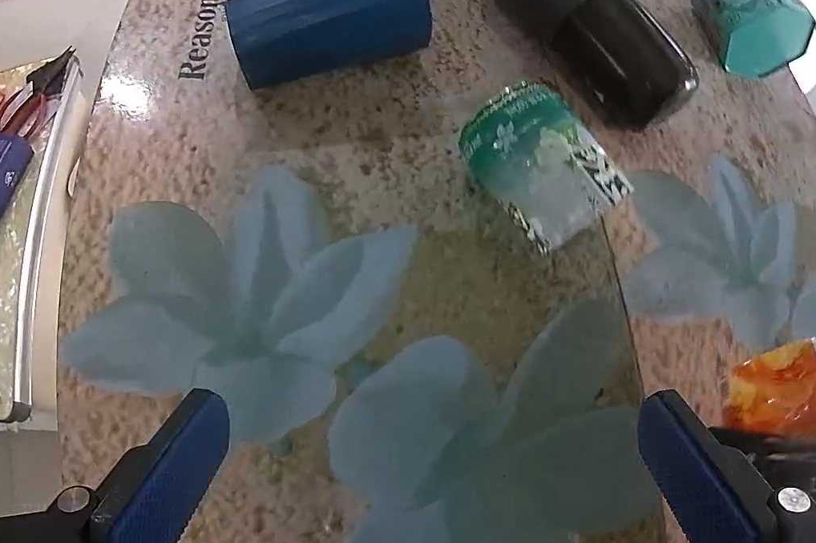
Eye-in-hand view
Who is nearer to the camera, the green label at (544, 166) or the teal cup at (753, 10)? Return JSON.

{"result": "green label"}

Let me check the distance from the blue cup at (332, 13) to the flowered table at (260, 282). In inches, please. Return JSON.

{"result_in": 6.0}

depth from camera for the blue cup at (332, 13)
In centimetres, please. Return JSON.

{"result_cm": 24.8}

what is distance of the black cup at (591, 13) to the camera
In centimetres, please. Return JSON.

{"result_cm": 27.8}

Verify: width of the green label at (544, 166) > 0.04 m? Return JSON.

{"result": true}

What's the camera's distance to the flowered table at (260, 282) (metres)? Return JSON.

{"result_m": 0.242}

